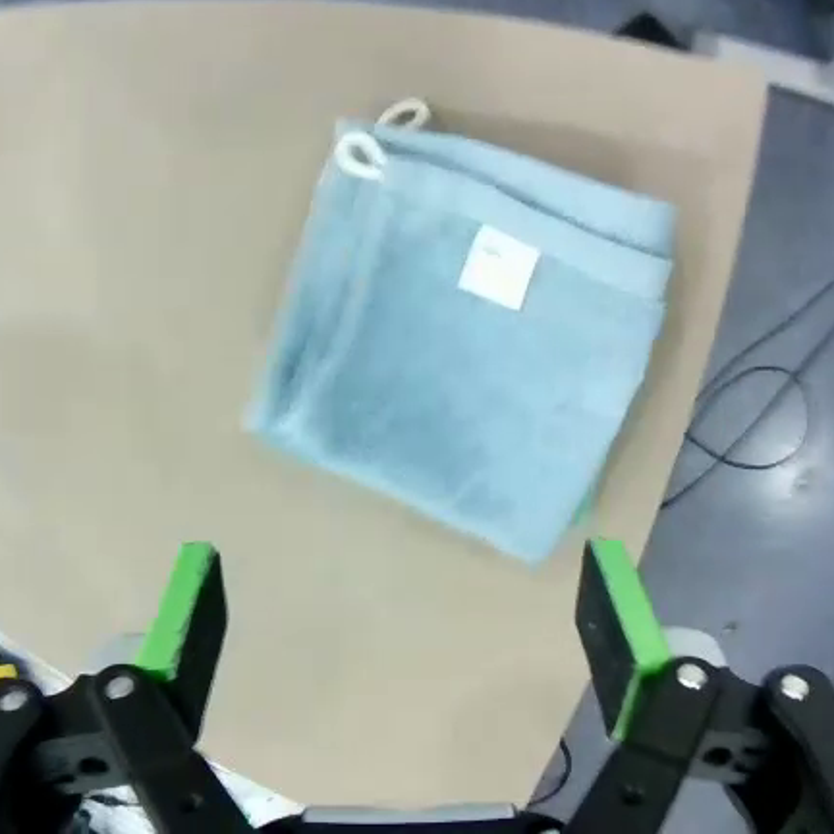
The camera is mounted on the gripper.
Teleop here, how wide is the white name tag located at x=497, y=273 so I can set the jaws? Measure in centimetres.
3.3 centimetres
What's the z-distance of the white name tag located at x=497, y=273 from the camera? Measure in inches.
13.2 inches
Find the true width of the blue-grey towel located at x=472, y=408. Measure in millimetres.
187 millimetres
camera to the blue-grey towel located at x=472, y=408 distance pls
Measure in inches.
13.9 inches
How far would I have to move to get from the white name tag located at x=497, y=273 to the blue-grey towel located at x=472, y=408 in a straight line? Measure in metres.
0.070 metres
